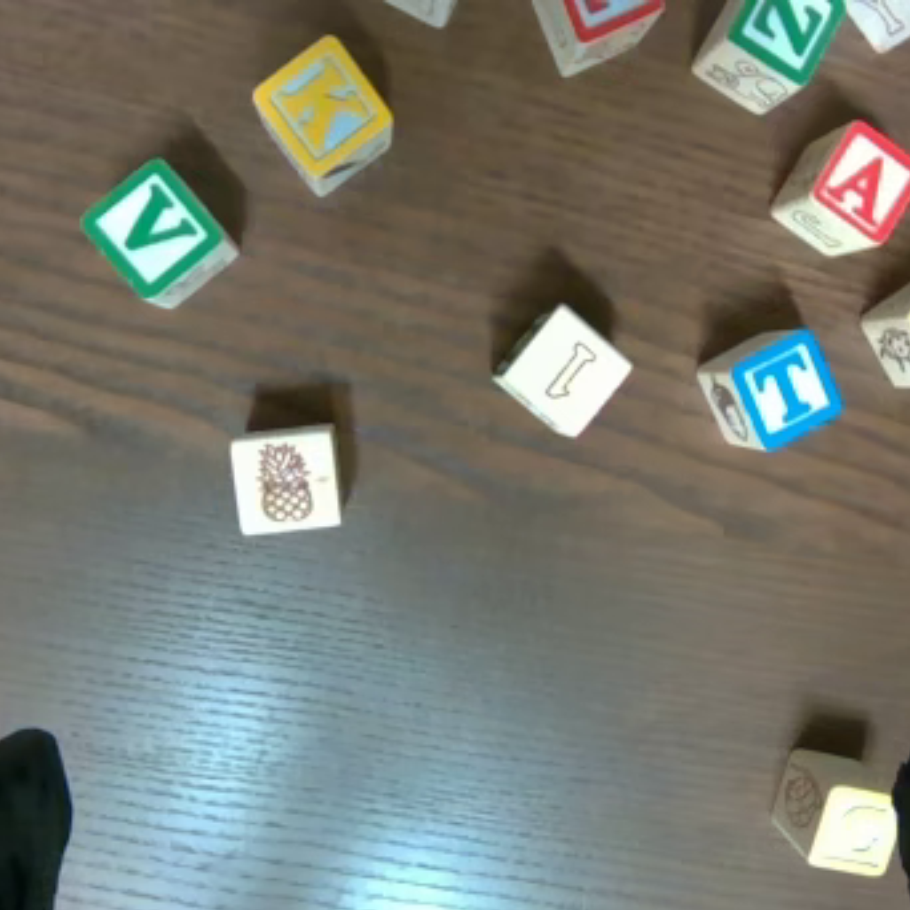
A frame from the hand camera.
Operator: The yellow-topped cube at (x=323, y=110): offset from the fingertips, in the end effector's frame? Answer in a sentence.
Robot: The TCP reaches the yellow-topped cube at (x=323, y=110) after a tool-frame translation of 0.044 m to the left, 0.058 m up and 0.201 m forward.
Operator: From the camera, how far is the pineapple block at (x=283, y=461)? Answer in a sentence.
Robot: Relative to the camera, the pineapple block at (x=283, y=461) sits at a depth of 0.261 m.
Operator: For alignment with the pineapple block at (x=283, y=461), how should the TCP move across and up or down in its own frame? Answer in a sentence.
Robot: Aligning the claw with the pineapple block at (x=283, y=461) in gripper coordinates takes 0.057 m to the left and 0.038 m down.
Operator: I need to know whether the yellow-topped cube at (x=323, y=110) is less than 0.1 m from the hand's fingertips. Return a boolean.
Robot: false
